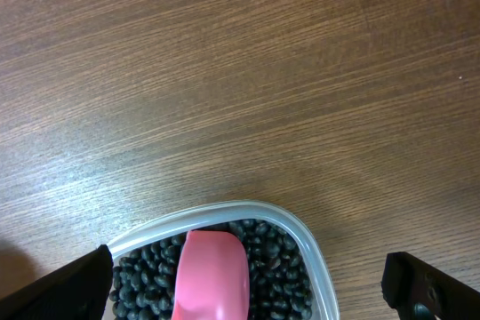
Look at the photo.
Relative to where the gripper currently aims, the pink scoop near [212, 275] lies 2.3 centimetres left and 6.0 centimetres down.
The lateral correction needed for the bowl near [195, 218] is to the left.
